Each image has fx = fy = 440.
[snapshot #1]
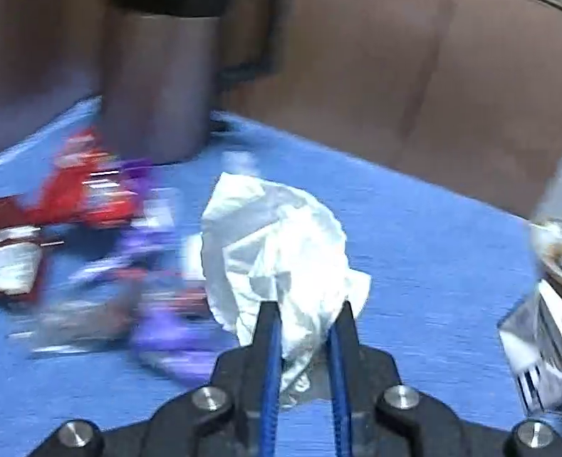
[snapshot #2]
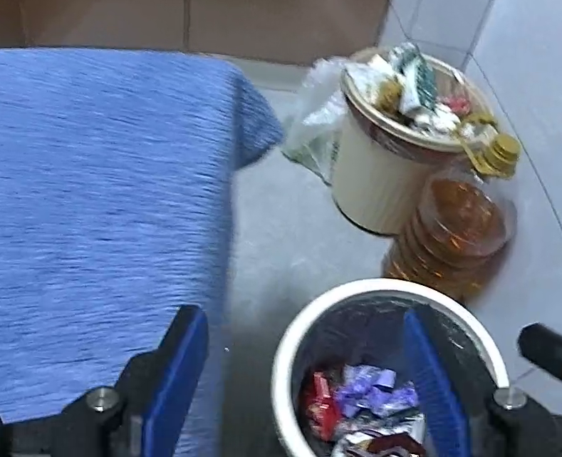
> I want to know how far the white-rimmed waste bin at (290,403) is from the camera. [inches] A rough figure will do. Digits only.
15
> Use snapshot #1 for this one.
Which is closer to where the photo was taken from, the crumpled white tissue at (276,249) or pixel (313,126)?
crumpled white tissue at (276,249)
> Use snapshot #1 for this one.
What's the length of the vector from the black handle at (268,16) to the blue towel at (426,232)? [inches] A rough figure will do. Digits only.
11
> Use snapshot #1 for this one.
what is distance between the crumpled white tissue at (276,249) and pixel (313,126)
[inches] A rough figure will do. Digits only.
45
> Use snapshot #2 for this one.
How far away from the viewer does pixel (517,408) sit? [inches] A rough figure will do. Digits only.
3
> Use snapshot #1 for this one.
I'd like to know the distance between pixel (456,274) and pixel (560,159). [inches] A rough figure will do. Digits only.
35
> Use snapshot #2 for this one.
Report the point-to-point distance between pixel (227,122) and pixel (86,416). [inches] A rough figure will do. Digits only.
10
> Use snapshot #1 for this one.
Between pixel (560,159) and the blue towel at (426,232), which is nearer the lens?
blue towel at (426,232)
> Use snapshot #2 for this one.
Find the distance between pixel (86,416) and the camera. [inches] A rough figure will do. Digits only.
3
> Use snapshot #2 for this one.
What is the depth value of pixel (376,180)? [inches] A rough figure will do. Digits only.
29
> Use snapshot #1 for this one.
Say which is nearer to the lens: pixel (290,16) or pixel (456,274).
pixel (456,274)
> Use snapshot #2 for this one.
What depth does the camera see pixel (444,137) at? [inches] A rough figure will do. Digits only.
24
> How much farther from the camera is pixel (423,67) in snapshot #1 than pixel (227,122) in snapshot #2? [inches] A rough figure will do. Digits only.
28
